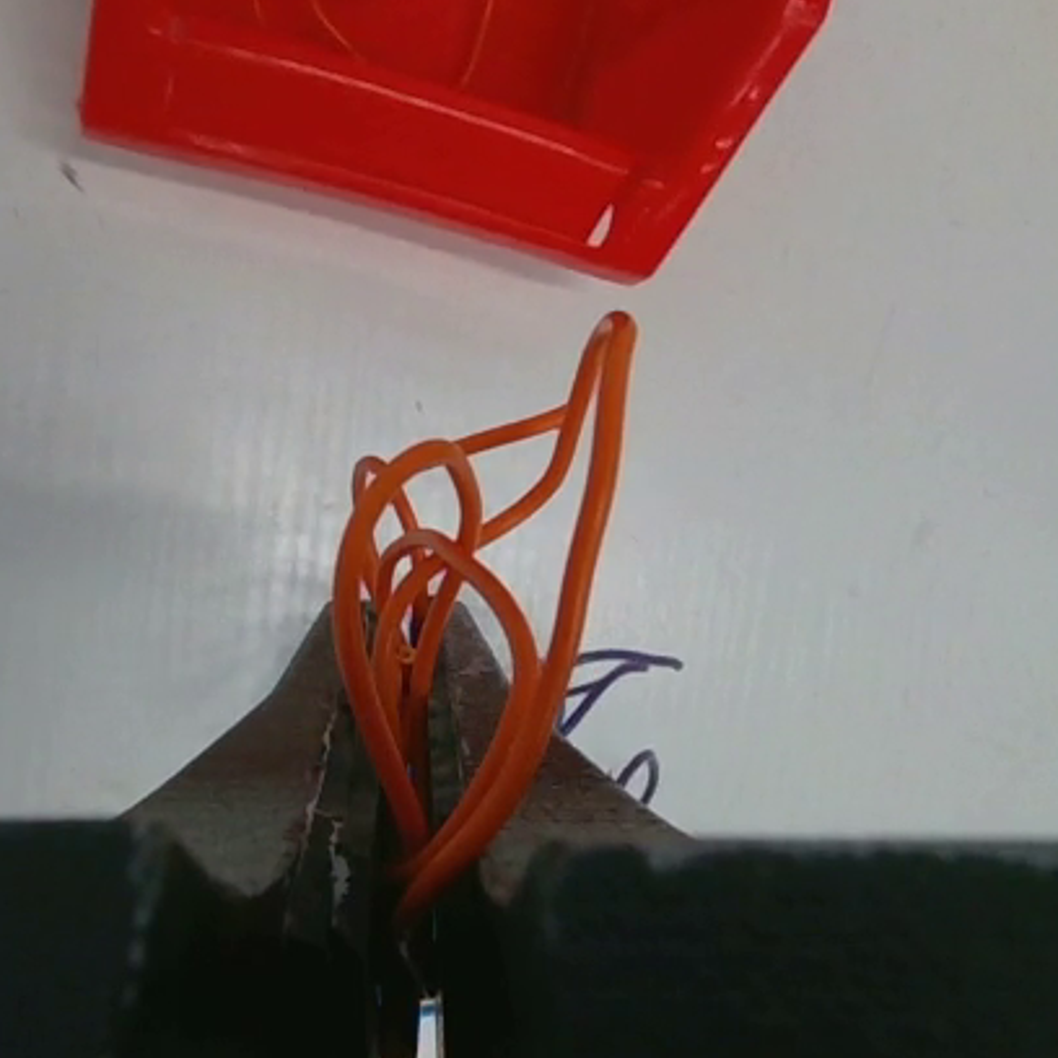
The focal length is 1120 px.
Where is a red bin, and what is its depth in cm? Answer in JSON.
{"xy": [478, 37], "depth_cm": 25.2}
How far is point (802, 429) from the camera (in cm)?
28.8
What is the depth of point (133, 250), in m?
0.244
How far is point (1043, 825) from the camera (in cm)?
31.2
